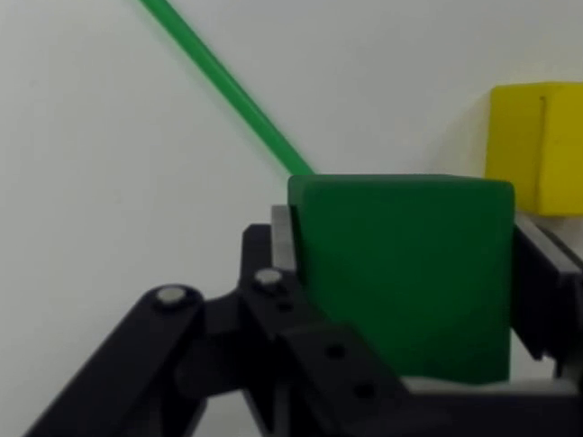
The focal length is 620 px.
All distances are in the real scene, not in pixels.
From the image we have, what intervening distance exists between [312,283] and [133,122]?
0.468 ft

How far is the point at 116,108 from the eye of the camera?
0.258 metres

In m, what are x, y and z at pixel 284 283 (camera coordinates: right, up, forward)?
(-0.002, -0.013, 0.124)

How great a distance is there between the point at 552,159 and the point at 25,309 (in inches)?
8.84

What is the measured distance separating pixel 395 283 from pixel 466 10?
16.5 centimetres

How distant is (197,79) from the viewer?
0.259 metres

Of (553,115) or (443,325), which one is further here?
(553,115)

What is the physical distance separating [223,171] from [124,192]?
0.044 m

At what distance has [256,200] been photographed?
271 mm

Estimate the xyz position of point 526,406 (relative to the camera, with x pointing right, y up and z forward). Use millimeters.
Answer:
(34, -27, 93)

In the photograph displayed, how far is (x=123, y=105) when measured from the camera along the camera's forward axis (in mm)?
258

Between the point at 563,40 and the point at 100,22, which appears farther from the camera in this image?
the point at 563,40

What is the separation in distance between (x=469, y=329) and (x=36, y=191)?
0.191 m

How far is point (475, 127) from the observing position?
27.5 centimetres

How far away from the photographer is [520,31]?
10.63 inches

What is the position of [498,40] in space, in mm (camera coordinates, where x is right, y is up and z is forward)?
(91, 78, 270)

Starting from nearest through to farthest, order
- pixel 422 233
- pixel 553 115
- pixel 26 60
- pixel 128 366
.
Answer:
pixel 128 366
pixel 422 233
pixel 553 115
pixel 26 60

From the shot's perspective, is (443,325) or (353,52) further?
(353,52)

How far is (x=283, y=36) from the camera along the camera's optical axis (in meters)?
0.260

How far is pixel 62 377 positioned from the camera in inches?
10.87

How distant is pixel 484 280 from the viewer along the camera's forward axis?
0.498ft

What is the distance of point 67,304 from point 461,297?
0.184 metres

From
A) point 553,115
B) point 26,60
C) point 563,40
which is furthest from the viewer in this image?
point 563,40
